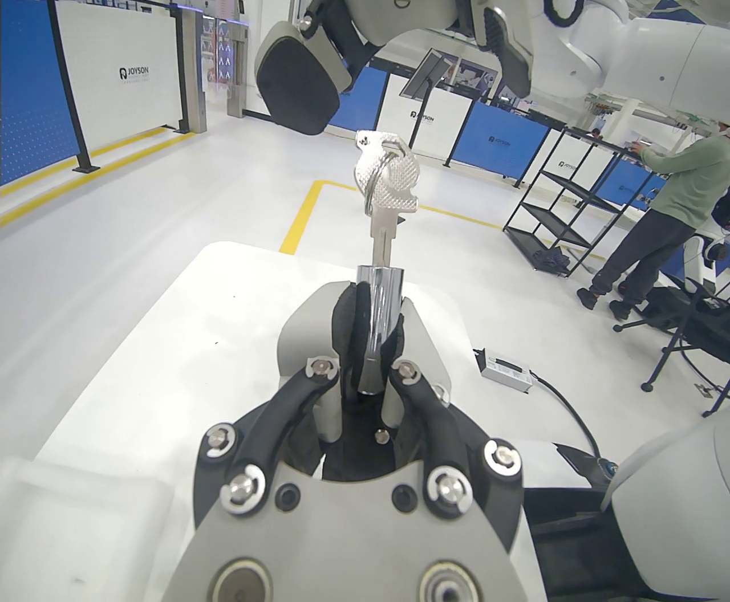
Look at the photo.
Q: Which is at less depth: the small grey power box or the surface at (320, 434)?
A: surface at (320, 434)
Q: what is distance between the surface at (89, 358) and the surface at (551, 253)
Use cm. No need to be exact. Digits only.
A: 342
Q: Say the depth of the surface at (171, 159). Use cm. No need to be exact. Digits only.
A: 251
